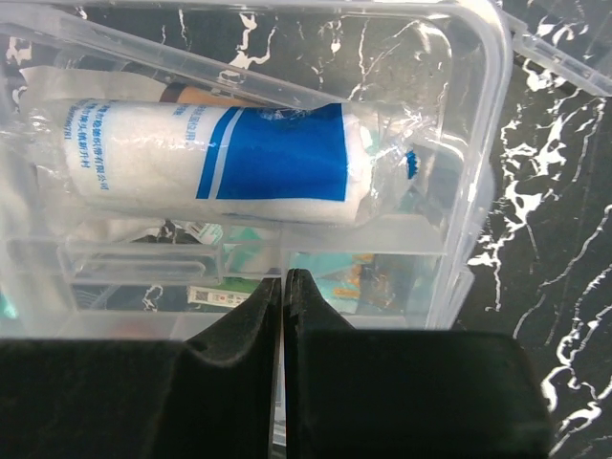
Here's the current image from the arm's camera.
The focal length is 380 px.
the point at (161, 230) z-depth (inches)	11
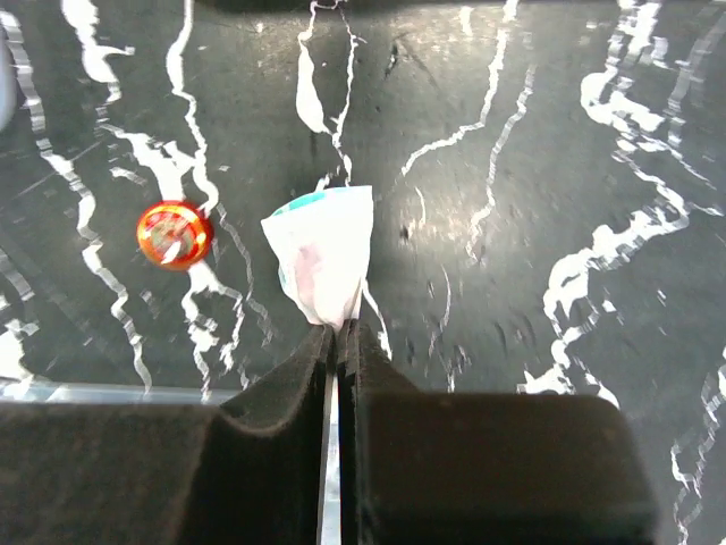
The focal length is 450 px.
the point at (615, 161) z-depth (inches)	6
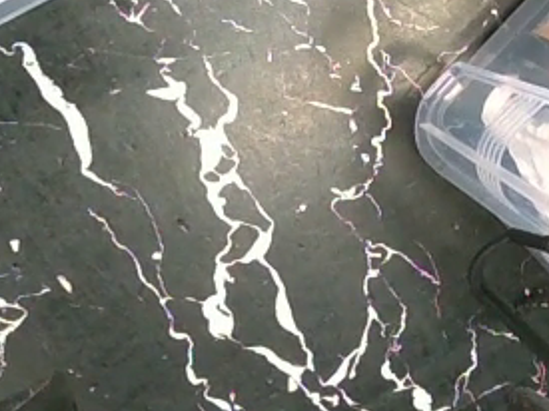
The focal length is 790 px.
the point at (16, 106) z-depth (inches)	11
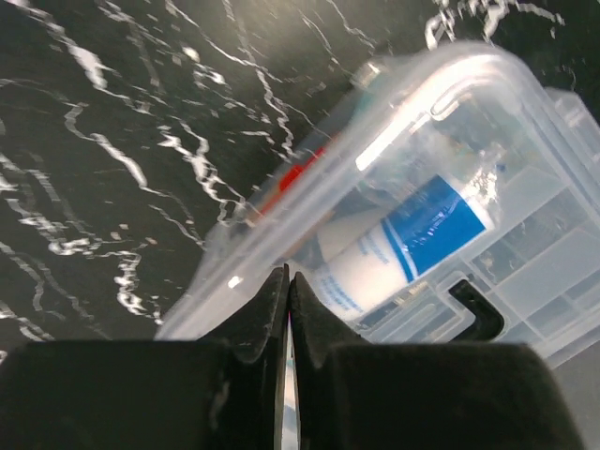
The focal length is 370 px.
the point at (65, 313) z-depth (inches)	13
